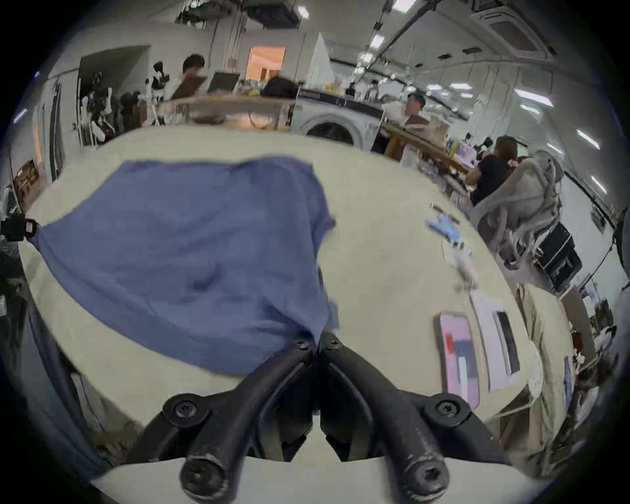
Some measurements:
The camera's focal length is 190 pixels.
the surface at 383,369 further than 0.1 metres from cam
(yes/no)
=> yes
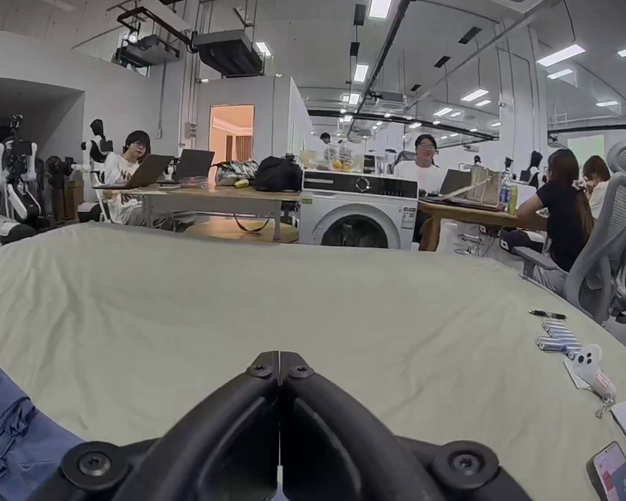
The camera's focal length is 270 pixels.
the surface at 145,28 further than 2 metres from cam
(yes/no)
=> yes
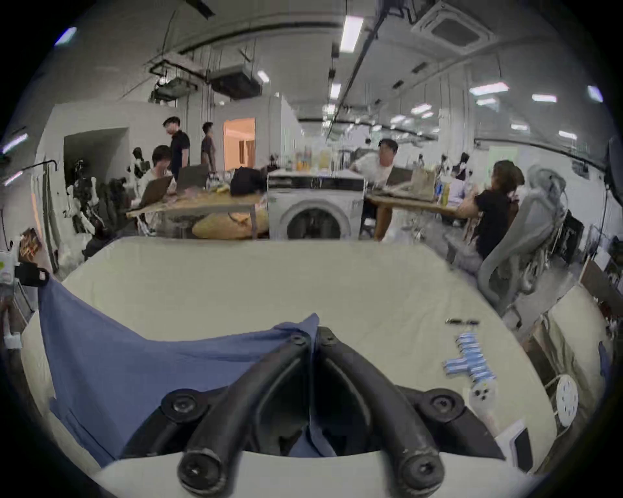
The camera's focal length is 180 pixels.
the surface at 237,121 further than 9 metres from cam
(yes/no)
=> no
